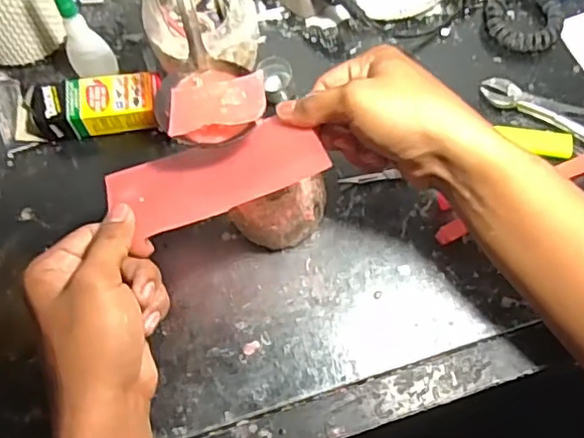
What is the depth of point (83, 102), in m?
0.49
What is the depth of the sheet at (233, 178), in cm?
40.2
